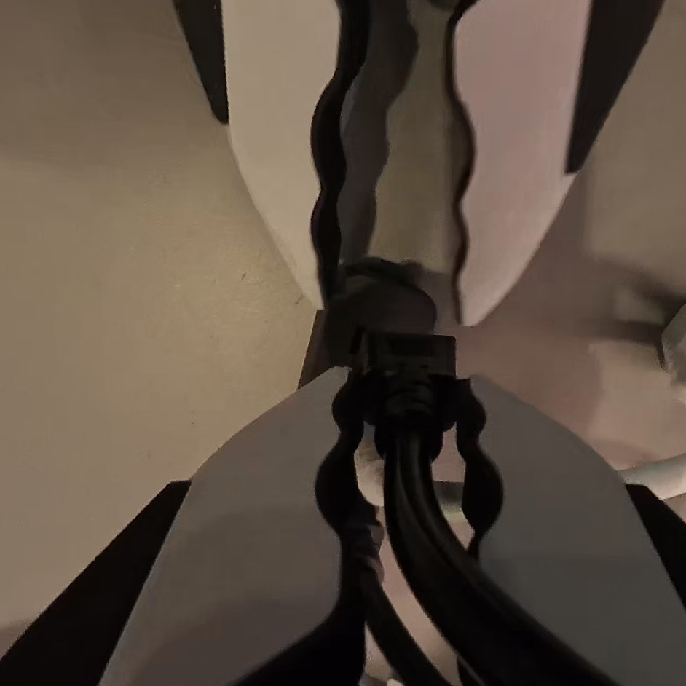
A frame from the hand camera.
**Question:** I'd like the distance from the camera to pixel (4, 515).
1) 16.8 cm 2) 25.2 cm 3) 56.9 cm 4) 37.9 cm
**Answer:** 2

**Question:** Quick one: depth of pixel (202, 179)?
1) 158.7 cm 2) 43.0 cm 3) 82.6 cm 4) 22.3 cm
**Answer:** 4

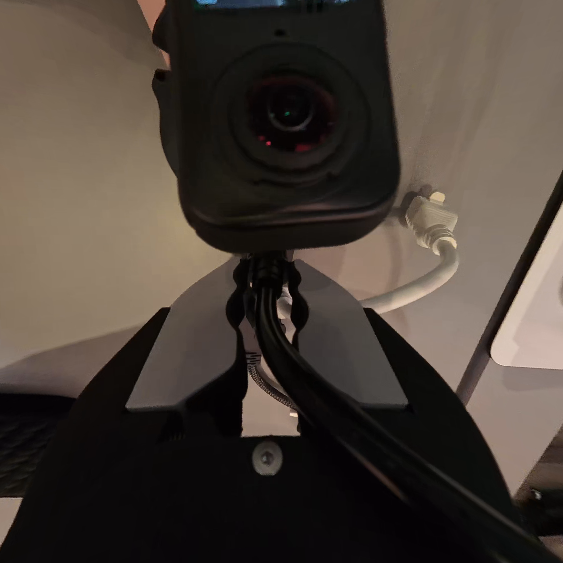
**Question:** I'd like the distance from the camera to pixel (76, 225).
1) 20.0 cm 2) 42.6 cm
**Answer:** 1

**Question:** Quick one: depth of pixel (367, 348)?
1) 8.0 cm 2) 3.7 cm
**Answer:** 1

